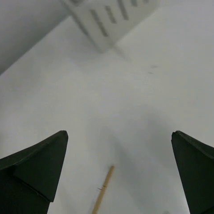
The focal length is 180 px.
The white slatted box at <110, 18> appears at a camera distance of 0.387 m.
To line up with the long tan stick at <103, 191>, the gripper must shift left.
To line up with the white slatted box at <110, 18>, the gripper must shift left.
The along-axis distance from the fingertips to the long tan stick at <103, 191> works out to 0.016 m.
